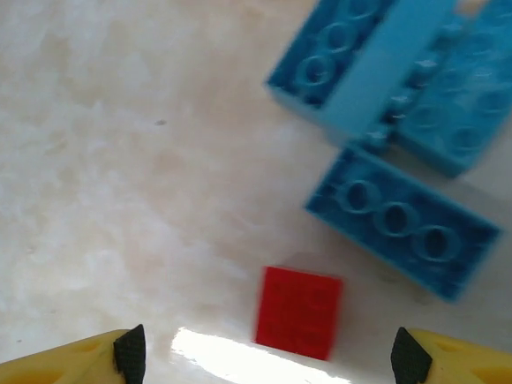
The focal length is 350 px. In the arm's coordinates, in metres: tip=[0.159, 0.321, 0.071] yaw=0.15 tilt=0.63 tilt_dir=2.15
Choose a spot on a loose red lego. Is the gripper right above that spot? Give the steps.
Loose red lego: at (298, 312)
Spot straight below the gripper: (300, 318)
Error right in the picture ≈ -0.001 m
Error up in the picture ≈ 0.002 m
Picture right, in the arm's axes = (cos(yaw), sin(yaw)) = (cos(0.15), sin(0.15)) = (0.989, 0.149)
Picture up, in the arm's axes = (-sin(yaw), cos(yaw)) = (-0.149, 0.989)
Move = error right · picture right + error up · picture up = -0.001 · (0.989, 0.149) + 0.002 · (-0.149, 0.989) = (-0.001, 0.002) m
Target = tip + move = (0.159, 0.321) + (-0.001, 0.002) = (0.158, 0.323) m
Distance to move = √((-0.001)² + 0.002²) = 0.002 m
Lined up (within 0.02 m)? 0.002 < 0.02, so yes
